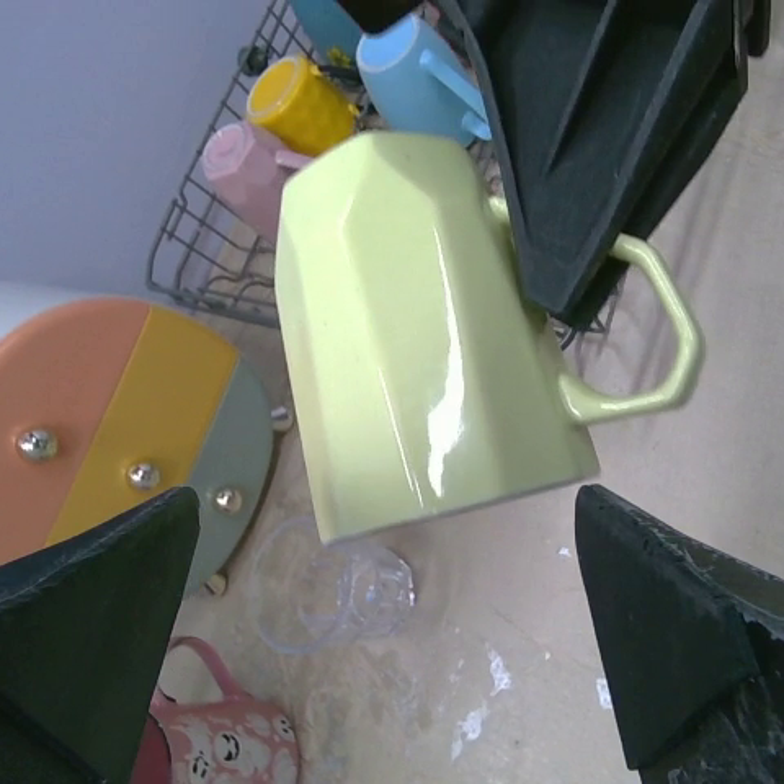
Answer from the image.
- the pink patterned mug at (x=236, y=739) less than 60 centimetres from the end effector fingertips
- Yes.
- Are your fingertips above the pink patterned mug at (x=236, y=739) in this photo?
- Yes.
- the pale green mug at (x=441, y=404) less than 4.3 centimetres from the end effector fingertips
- Yes.
